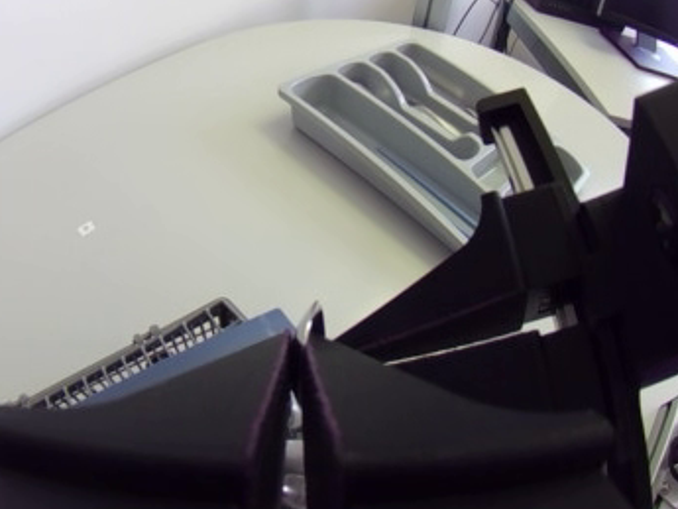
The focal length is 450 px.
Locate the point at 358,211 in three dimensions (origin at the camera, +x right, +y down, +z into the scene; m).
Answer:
(0.022, -0.049, 0.501)

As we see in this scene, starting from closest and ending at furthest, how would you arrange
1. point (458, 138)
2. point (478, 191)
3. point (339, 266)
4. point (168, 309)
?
point (168, 309) < point (339, 266) < point (478, 191) < point (458, 138)

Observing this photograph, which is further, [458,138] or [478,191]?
[458,138]

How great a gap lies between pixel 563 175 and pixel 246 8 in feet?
2.64

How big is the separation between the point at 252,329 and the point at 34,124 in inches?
23.32

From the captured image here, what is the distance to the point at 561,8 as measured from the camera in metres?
1.02

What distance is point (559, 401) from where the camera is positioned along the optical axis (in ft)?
0.32

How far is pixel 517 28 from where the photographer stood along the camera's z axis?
1.12m

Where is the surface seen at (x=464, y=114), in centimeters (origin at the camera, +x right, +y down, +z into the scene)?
(18.4, -19.7, 60.2)

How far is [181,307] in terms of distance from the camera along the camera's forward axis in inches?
15.83

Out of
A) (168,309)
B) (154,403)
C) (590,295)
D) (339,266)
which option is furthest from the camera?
(339,266)

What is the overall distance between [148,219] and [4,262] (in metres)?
0.18

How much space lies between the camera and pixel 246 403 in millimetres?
64

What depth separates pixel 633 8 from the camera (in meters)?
0.83

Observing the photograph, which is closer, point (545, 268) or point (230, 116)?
point (545, 268)

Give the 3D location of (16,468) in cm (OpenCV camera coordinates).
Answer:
(-4.1, 2.9, 4.2)

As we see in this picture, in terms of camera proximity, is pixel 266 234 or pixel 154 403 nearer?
pixel 154 403

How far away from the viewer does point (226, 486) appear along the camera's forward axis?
45 millimetres

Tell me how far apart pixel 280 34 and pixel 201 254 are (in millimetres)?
505

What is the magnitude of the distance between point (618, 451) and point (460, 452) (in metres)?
0.09

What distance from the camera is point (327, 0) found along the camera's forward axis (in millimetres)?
905

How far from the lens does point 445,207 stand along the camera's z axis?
0.52m

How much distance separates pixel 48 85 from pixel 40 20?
109 mm
